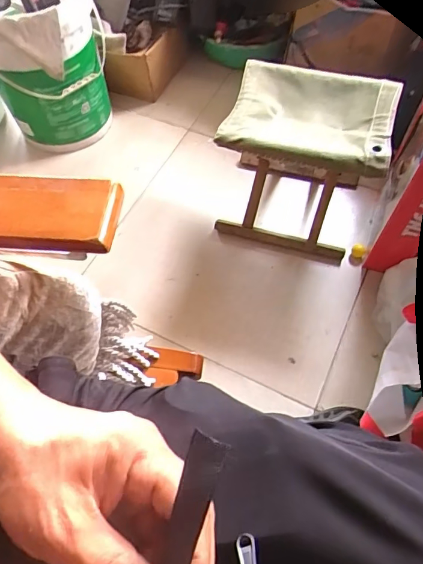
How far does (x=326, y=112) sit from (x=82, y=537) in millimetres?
853

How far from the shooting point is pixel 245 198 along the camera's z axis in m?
1.119

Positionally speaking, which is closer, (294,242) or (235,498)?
(235,498)

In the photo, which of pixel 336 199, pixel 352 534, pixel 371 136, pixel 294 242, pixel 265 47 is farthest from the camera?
pixel 265 47

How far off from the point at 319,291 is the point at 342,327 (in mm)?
96

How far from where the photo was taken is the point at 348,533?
28.4 centimetres

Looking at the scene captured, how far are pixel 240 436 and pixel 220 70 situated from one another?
126.6 cm

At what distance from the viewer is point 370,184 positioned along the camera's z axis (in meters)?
1.070

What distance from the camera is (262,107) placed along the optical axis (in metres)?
0.851

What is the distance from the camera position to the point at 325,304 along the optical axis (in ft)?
3.044

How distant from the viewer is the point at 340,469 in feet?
0.981

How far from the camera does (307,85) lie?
0.886m

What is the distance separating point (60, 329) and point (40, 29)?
0.738 m

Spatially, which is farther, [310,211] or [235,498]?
[310,211]

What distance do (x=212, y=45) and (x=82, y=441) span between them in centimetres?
130.9

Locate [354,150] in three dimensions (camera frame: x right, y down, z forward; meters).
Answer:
(0.259, -0.238, 0.765)

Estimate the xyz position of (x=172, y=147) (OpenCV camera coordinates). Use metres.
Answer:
(-0.108, -0.367, 1.158)

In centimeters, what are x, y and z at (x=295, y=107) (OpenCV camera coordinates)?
(17.3, -35.8, 87.2)

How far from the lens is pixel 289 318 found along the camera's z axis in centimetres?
91.3

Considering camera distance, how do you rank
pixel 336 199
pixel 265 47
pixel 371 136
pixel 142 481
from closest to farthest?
1. pixel 142 481
2. pixel 371 136
3. pixel 336 199
4. pixel 265 47

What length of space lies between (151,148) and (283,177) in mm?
362

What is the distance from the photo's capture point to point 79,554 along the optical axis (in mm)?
205

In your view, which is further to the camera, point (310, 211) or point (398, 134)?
point (310, 211)
